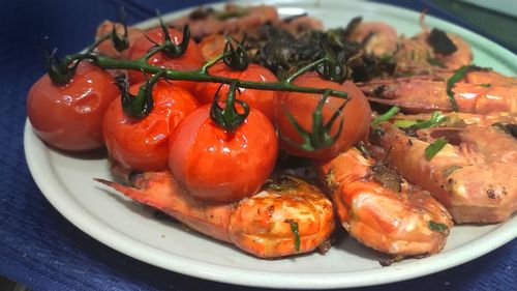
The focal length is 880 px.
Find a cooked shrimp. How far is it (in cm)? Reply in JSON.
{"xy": [246, 217], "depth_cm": 27.9}
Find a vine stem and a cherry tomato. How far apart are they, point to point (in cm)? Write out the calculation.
Vine stem: at (204, 75), depth ≈ 28.6 cm
Cherry tomato: at (222, 155), depth ≈ 27.4 cm
Difference across the image ≈ 2.7 cm
Depth difference = 28.6 - 27.4 = 1.2 cm
Distance = sqrt(difference across the image^2 + depth difference^2) = sqrt(2.7^2 + 1.2^2) = 3.0 cm
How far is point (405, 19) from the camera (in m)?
0.43
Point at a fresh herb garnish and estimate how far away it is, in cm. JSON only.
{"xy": [454, 81], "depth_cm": 32.9}
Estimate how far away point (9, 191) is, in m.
0.34
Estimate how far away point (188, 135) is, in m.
0.28
